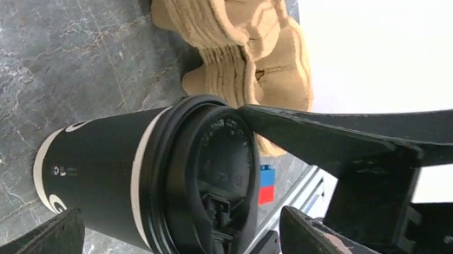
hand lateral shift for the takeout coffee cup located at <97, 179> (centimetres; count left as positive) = +4.0
